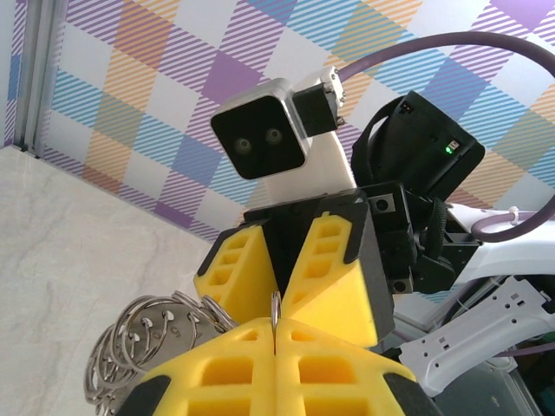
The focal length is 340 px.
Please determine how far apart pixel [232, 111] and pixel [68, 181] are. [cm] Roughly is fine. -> 62 cm
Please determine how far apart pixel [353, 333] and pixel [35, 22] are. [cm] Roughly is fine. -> 73 cm
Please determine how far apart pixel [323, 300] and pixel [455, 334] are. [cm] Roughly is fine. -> 43 cm
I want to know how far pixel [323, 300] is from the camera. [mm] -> 116 mm
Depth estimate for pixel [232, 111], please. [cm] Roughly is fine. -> 17 cm
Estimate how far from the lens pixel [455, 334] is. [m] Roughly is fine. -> 0.46 m
